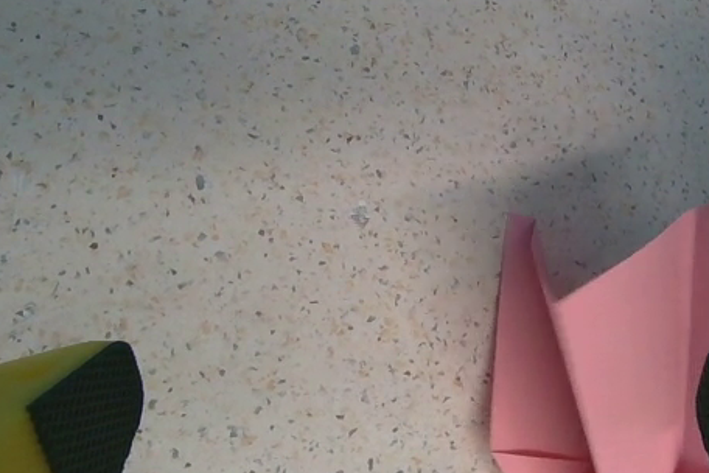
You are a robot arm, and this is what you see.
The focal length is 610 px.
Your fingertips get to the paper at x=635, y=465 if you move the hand 3.7 in to the right, 6.6 in down and 4.1 in forward.
